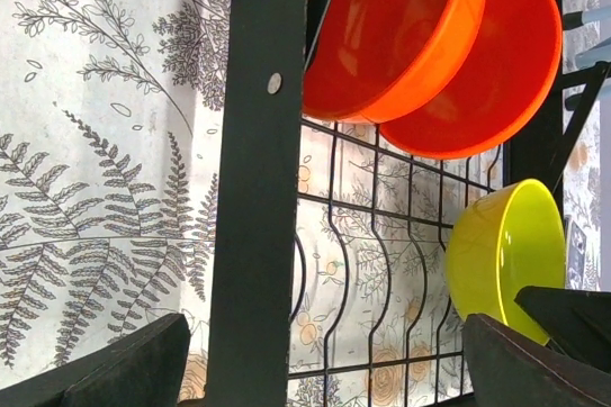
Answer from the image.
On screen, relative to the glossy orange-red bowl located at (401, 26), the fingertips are lower.
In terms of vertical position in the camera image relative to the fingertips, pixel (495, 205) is further up.
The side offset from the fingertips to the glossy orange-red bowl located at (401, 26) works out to 33 mm to the right.
